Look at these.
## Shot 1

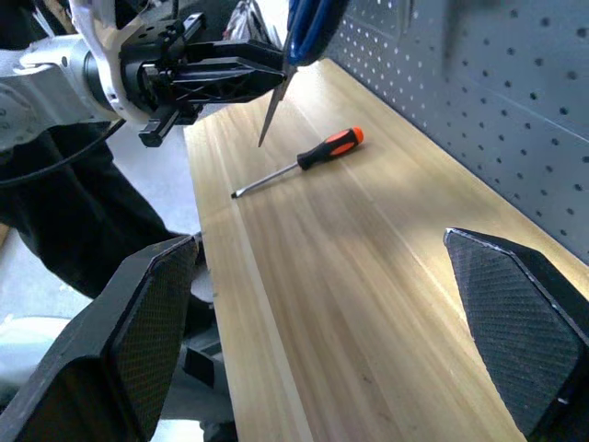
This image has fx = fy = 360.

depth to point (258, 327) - 33.4 cm
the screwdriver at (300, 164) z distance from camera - 46.4 cm
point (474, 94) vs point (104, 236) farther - point (104, 236)
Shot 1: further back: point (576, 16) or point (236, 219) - point (236, 219)
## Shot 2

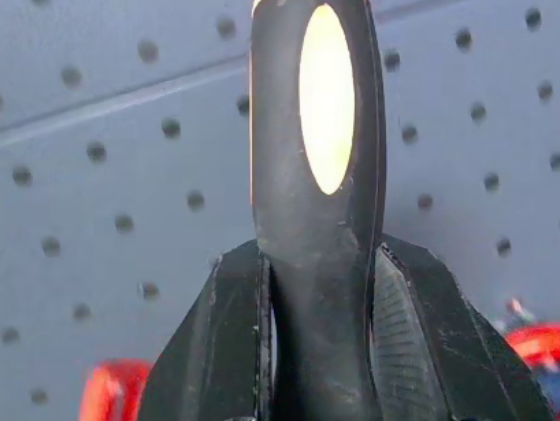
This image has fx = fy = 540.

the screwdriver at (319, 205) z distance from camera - 8.8 cm
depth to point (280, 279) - 9.0 cm
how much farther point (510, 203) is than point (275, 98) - 11.5 cm
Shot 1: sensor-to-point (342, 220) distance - 38.6 cm
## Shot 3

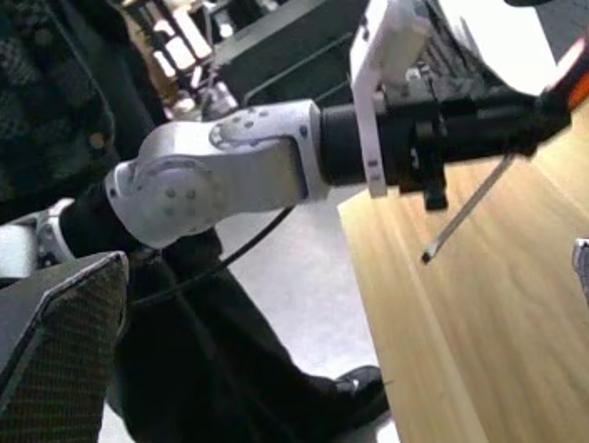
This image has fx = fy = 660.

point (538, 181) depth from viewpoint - 58.2 cm
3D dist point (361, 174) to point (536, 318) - 17.9 cm
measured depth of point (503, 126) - 35.8 cm
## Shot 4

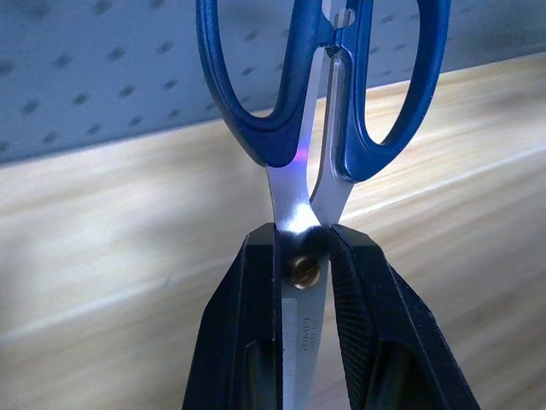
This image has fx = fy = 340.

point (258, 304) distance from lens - 6.6 cm
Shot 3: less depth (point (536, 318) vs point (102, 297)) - point (102, 297)
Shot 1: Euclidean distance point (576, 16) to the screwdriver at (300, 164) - 29.9 cm
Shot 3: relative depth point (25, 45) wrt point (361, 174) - 35.3 cm
